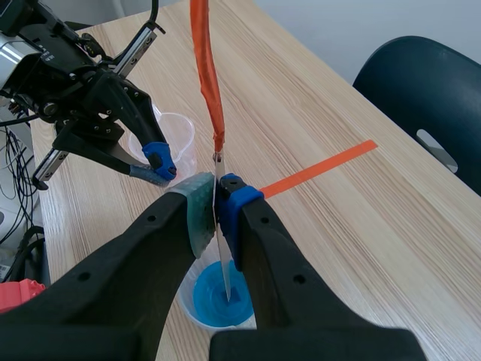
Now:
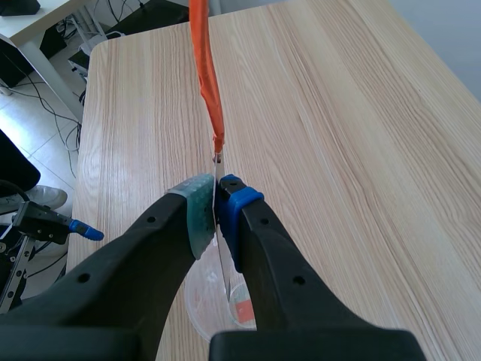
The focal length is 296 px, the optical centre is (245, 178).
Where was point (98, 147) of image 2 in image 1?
hidden
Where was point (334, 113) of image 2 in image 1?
[217, 64]
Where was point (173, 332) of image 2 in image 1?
[129, 200]
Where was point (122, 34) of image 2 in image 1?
hidden
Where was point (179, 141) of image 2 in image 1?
hidden
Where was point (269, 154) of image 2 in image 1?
[176, 94]
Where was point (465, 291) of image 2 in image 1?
[303, 136]
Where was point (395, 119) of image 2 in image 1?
[256, 61]
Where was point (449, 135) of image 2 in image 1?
[289, 64]
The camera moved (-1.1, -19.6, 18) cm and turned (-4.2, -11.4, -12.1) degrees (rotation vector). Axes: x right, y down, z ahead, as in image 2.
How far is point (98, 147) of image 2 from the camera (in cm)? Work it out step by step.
Match in image 1: hidden, so can't triangulate
Depth by eye ≈ 46.1 cm
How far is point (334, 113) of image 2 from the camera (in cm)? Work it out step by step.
Match in image 1: (217, 64)
Lens distortion: small
With the camera's turn undone = (217, 64) rotated by (4.2, 11.4, 12.1) degrees = (304, 40)
Shift in y = 40 − 113 = -73 px
Pixels from centre = 40 − 178 = -138 px
Depth = (focal length × move down − pixels from centre × move ahead) ÷ shift = (296 × (-19.6) − (-138) × 18) ÷ (-73) = (-5801.6 − (-2484)) ÷ (-73) = -3317.6 ÷ (-73) = 45.4 cm
